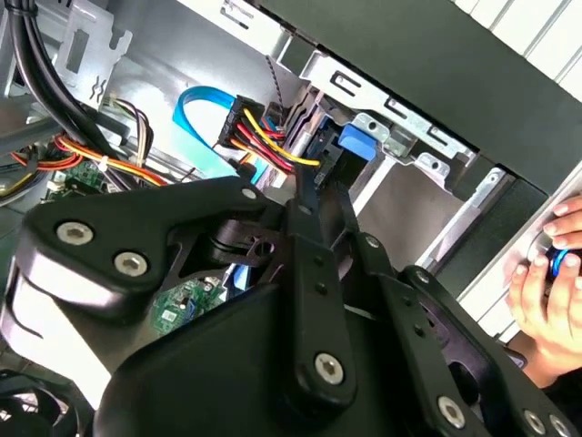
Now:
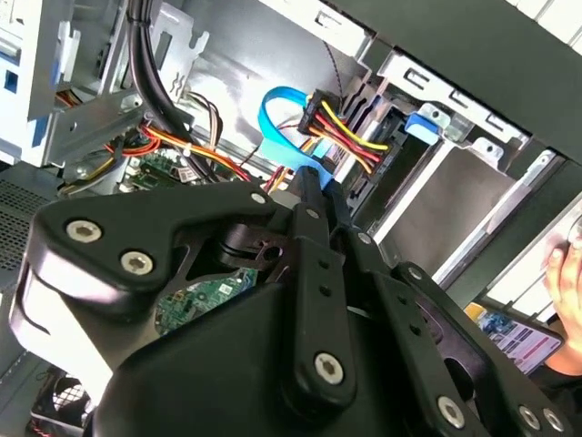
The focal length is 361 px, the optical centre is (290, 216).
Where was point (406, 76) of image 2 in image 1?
[334, 81]
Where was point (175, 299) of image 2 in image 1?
hidden
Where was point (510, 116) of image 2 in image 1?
[454, 128]
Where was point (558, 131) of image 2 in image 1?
[507, 147]
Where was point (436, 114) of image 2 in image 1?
[372, 125]
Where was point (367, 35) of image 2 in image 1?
[286, 31]
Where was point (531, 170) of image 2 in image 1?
[480, 190]
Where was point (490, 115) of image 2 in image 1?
[432, 126]
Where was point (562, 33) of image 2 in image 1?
[513, 47]
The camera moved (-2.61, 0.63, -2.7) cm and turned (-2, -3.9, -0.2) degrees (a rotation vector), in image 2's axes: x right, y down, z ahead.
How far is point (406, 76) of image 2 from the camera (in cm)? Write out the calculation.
Match in image 1: (334, 81)
Lens distortion: small
Corrected for the turn = (334, 81) rotated by (2, 3.9, 0.2) degrees = (360, 65)
Parallax in x = 360 - 406 = -46 px
Pixels from centre = 360 - 290 = 70 px
Depth = (focal length × move right - pixels from centre × move ahead) / parallax = (361 × (-2.61) - 70 × (-2.7)) / (-46) = (-942.21 - (-189)) / (-46) = -753.21 / (-46) = 16.4 cm
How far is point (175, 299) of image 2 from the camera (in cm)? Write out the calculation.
Match in image 1: hidden, so can't triangulate
Depth by eye ≈ 41.6 cm
